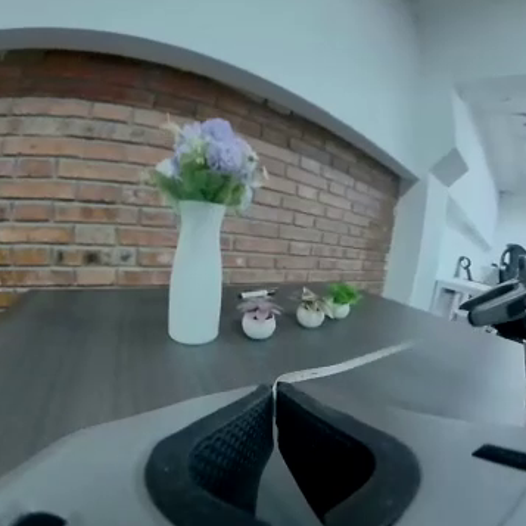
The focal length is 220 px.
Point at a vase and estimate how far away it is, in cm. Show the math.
Position in the image: (198, 270)
Opposite edges: (172, 271), (222, 273)
Size in pixels = sqrt((222 - 172)^2 + (273 - 271)^2) = 50 px
True size: about 8.2 cm
Depth = focal length * true size / size in pixels = 220 * 8.2 / 50 = 36.1 cm
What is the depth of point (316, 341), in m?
0.429
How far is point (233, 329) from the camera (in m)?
0.440
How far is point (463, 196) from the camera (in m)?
1.709
